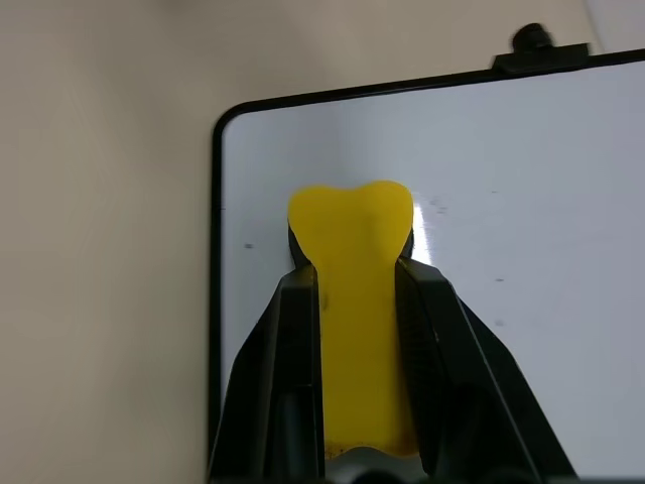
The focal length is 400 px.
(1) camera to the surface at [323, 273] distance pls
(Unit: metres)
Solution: 0.097
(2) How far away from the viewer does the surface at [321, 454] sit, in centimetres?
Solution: 6.8
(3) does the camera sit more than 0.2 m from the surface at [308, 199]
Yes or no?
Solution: no
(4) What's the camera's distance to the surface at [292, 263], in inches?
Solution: 4.4
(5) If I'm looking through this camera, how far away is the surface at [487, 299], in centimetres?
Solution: 10.6
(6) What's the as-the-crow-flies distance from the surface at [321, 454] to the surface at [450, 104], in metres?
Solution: 0.109
